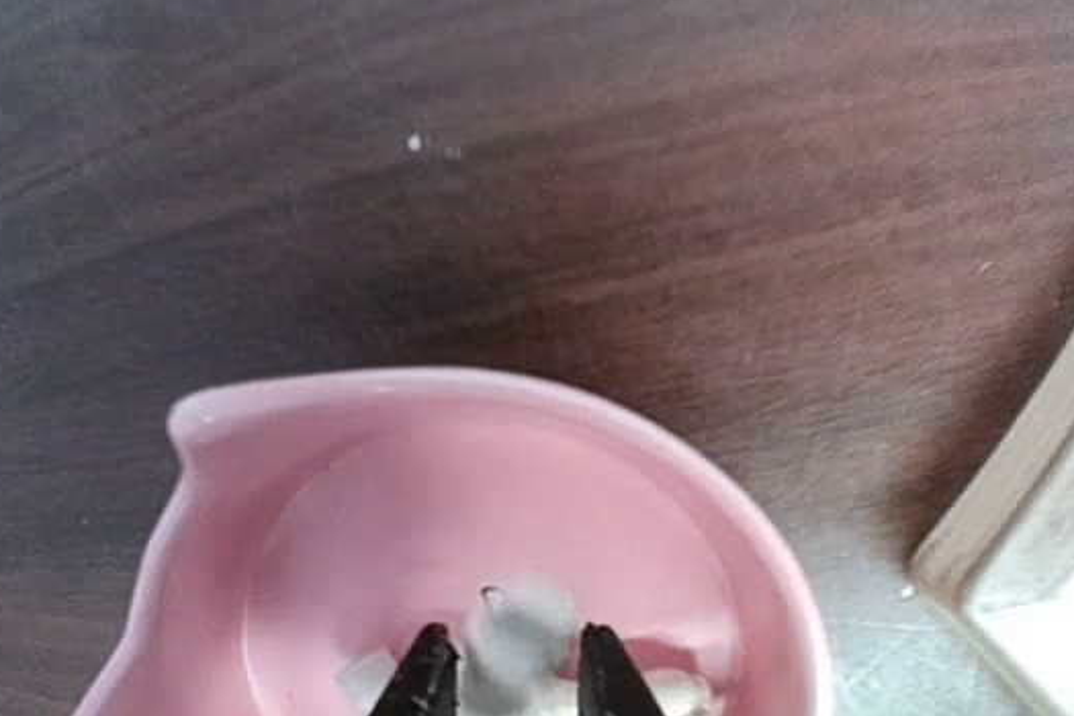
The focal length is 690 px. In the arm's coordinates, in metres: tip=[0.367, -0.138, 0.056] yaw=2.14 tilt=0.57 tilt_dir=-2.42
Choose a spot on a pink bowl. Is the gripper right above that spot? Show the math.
Pink bowl: at (344, 508)
Spot straight below the gripper: (537, 588)
Offset right in the image ≈ -0.039 m
Offset up in the image ≈ 0.015 m
Image right, in the arm's axes = (cos(yaw), sin(yaw)) = (cos(2.14), sin(2.14)) = (-0.539, 0.842)
Image up, in the arm's axes = (-sin(yaw), cos(yaw)) = (-0.842, -0.539)
Move = offset right * image right + offset up * image up = -0.039 * (-0.539, 0.842) + 0.015 * (-0.842, -0.539) = (0.008, -0.041) m
New position = tip + move = (0.367, -0.138) + (0.008, -0.041) = (0.375, -0.179) m
Distance to move = sqrt(0.008^2 + (-0.041)^2) = 0.042 m
Lined up (within 0.02 m)? 0.042 >= 0.02, so no
